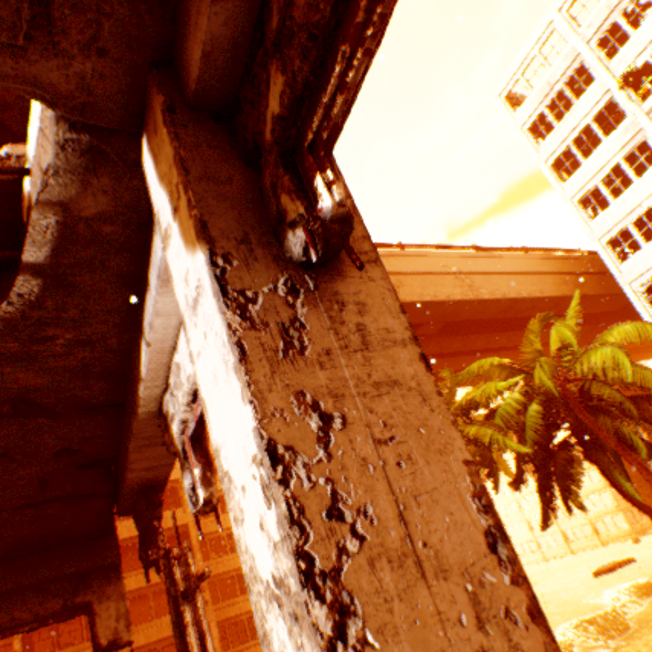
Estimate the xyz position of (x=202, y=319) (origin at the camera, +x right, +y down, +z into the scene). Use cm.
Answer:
(-37, -1, 145)

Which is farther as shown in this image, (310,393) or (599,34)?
(599,34)

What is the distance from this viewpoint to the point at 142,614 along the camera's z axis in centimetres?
3804

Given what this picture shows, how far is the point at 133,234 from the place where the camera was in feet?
7.97

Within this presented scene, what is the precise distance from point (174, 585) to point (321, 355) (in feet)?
10.9

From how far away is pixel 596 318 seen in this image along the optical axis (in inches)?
1419

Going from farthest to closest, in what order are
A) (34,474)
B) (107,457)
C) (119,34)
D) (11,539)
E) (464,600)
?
(11,539)
(107,457)
(34,474)
(119,34)
(464,600)

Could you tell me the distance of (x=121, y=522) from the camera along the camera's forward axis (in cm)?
2859

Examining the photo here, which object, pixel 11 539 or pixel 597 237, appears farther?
pixel 597 237

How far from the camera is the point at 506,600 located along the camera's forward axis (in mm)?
1109

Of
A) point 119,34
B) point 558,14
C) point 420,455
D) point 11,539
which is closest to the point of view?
point 420,455

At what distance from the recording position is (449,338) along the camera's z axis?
95.3 feet

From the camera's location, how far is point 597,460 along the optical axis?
53.2ft

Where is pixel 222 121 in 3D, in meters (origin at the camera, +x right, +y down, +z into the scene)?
(-0.35, -0.68, 1.75)

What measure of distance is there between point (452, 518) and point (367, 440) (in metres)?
0.29

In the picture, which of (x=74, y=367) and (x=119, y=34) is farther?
(x=74, y=367)

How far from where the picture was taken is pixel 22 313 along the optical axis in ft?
8.55

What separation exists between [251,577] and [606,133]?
35.7m

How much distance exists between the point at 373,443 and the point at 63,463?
13.3 feet

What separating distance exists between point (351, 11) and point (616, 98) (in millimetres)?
31466

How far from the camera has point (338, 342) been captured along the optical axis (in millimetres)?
1377

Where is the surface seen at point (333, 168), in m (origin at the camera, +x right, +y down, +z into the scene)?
(0.02, -0.42, 1.40)

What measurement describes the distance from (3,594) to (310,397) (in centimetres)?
585
